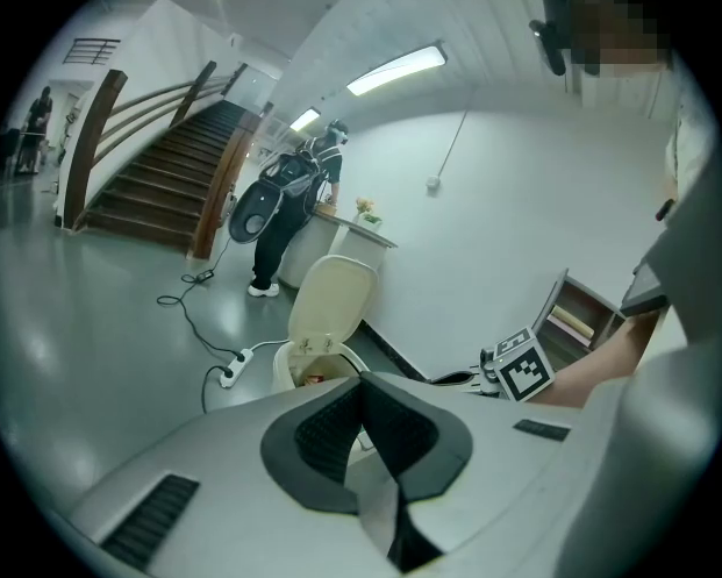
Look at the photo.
**Is distance camera to pixel x=445, y=286 smaller than 20 in? Write 1 for yes and 0 for no.**
0

**Depth comparison between the bin @ x=294, y=364 and pixel x=409, y=334: which is farther?**
pixel x=409, y=334

**how far away is pixel x=431, y=175 from the bin @ x=294, y=364
Report lengths in inches.**
64

**Along the optical axis, what's the offset from pixel x=305, y=321 to pixel x=456, y=283? Report lengths in inches.**
26

**the depth at pixel x=383, y=145? Report lengths in inches.**
68

**pixel x=342, y=279 further than 22 in from cam
Write 1 for yes and 0 for no.**
0

**Tell me how far into the scene pixel x=431, y=175 sits, measured from the camera. Report lengths in inches.**
49

